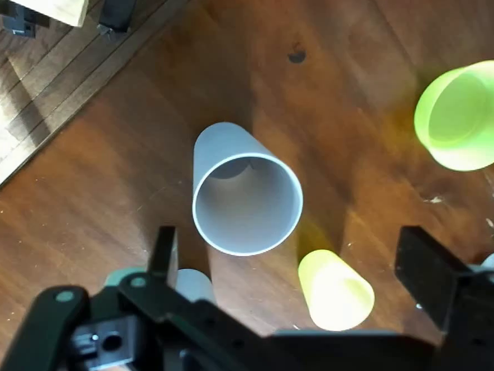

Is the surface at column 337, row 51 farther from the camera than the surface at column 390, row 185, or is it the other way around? The surface at column 390, row 185.
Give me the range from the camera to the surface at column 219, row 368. 7.9 centimetres.
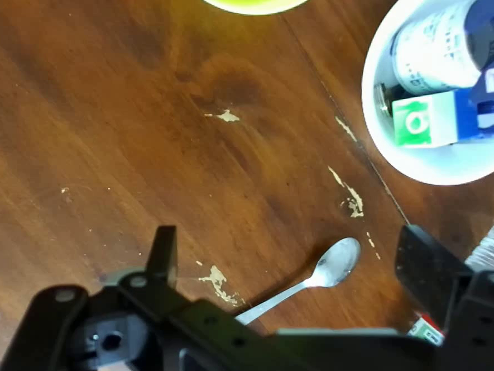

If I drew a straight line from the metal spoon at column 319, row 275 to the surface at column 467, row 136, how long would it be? 14.2 centimetres.
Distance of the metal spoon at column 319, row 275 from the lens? 32.9 centimetres.
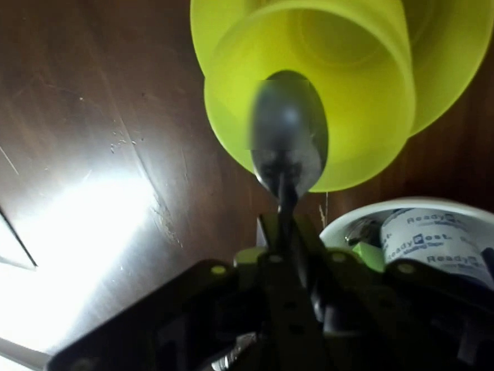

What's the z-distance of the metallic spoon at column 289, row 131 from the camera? 14.4 centimetres.
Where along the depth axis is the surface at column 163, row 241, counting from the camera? 41.5 centimetres.
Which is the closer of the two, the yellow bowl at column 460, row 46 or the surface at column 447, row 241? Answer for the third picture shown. The yellow bowl at column 460, row 46.
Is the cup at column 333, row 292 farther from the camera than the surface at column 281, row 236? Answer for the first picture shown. Yep.
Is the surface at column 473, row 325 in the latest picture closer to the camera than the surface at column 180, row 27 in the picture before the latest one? Yep.
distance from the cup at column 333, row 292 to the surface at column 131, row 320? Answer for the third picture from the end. 41.5 centimetres.
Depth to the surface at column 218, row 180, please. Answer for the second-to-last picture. 29.8 centimetres.
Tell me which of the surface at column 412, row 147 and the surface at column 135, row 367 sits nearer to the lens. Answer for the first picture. The surface at column 135, row 367.
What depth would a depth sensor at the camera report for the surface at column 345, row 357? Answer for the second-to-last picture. 8.9 centimetres.
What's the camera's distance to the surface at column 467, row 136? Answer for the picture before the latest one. 27.6 centimetres.
